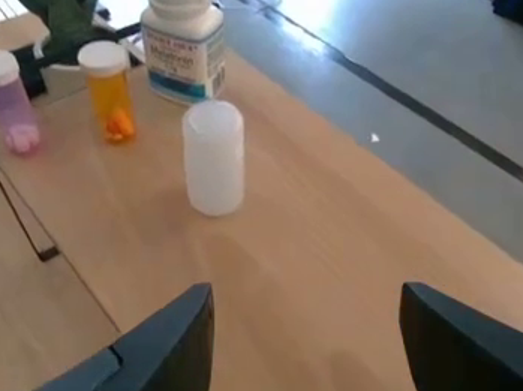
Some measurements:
<question>Would a rightward swipe starting at the milky white bottle at (x=215, y=161), as seen by the camera, head toward the orange bottle at (x=105, y=89)?
A: yes
B: no</question>
<answer>B</answer>
<question>If the photo is rotated 90 degrees clockwise, which ends up farther left: the milky white bottle at (x=215, y=161) or the orange bottle at (x=105, y=89)?
A: the milky white bottle
B: the orange bottle</question>
<answer>A</answer>
<question>After a left-right flip of the image, is the pink bottle at (x=0, y=96) to the left or right of the milky white bottle at (x=215, y=161)?
A: left
B: right</question>
<answer>B</answer>
